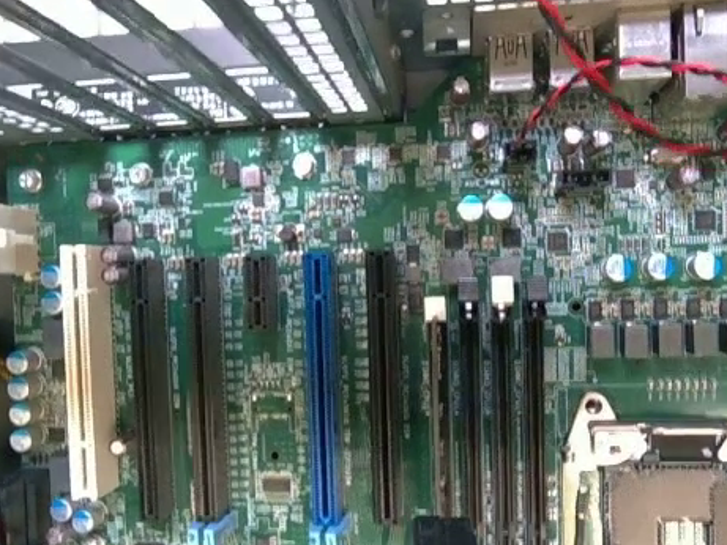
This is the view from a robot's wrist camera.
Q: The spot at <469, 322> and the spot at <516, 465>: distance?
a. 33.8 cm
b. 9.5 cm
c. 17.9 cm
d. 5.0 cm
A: d
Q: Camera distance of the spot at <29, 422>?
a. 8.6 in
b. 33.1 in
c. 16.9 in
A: a
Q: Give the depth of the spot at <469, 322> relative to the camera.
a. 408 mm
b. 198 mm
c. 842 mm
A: b
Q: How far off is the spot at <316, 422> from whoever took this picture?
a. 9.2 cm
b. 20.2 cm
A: b
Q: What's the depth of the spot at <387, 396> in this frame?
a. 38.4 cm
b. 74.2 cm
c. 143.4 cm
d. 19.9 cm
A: d
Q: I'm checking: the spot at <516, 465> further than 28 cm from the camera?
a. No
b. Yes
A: a
